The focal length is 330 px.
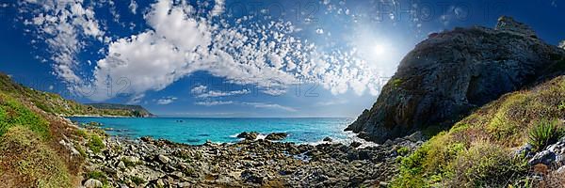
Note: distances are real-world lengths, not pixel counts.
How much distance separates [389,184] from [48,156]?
13913 mm

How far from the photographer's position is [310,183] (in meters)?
21.2

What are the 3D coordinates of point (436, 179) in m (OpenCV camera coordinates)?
(4.82, 2.67, 10.46)

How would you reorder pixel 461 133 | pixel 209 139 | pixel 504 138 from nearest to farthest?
pixel 504 138
pixel 461 133
pixel 209 139

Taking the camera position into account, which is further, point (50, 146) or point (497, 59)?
point (497, 59)

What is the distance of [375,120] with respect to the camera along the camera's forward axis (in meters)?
52.5

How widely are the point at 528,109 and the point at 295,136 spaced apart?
5550 centimetres

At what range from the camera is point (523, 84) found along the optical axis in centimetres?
4331

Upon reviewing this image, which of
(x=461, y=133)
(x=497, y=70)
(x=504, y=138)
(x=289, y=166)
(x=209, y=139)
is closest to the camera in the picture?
(x=504, y=138)

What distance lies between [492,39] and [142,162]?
2108 inches

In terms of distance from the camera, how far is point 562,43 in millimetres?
70000

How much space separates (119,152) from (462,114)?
1409 inches

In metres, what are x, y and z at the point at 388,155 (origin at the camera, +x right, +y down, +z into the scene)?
(8.84, 5.15, 27.86)

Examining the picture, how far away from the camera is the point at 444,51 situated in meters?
49.8

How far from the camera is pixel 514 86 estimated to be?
42.8 metres

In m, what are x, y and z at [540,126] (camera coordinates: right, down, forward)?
(6.88, 0.87, 8.89)

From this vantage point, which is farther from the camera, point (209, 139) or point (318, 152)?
point (209, 139)

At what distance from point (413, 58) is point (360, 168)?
33174 mm

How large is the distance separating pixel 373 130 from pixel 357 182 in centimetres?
3314

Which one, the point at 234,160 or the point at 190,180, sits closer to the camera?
the point at 190,180

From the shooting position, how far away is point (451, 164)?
34.2 feet

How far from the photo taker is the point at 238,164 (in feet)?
95.6

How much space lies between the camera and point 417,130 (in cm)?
4062
